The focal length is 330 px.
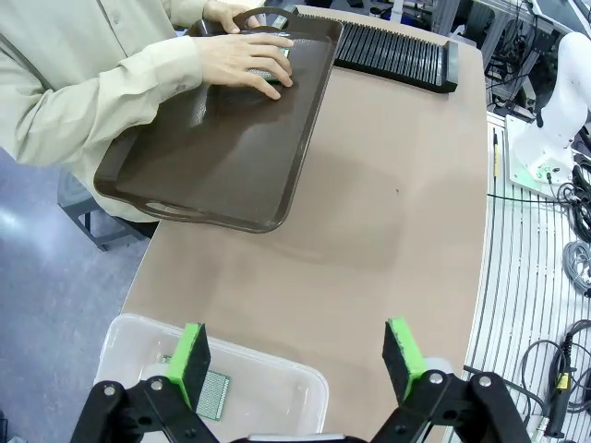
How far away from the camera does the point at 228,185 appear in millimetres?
422

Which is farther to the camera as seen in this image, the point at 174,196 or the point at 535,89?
the point at 535,89

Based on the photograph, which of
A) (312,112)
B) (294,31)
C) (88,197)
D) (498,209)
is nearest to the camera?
(312,112)

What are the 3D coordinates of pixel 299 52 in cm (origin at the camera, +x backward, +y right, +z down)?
(-49.8, 0.5, -28.5)

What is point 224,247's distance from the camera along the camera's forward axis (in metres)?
0.570

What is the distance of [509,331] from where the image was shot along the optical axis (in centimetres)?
61.5

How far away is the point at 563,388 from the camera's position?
20.08 inches

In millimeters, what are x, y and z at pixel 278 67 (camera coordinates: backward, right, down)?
(-425, -25, -218)

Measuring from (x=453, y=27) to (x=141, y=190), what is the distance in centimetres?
214.7

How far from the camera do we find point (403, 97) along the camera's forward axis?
27.16 inches

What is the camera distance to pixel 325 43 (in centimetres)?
50.2

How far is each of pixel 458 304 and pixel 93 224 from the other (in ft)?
5.312

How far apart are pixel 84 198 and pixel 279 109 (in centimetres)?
103.4

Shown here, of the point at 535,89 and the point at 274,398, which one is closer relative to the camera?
the point at 274,398

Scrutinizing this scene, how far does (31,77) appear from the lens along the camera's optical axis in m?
0.325

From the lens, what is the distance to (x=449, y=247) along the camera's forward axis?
1.824ft

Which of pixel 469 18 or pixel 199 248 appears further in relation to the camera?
pixel 469 18

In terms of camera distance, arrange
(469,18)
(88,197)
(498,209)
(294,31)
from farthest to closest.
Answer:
(469,18)
(88,197)
(498,209)
(294,31)

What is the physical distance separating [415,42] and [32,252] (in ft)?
6.754

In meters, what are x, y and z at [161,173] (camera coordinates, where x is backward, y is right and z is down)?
(-0.438, -0.190, -0.074)

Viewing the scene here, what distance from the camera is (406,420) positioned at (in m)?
0.082

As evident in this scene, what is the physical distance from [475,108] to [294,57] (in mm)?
465

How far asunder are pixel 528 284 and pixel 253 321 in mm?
639
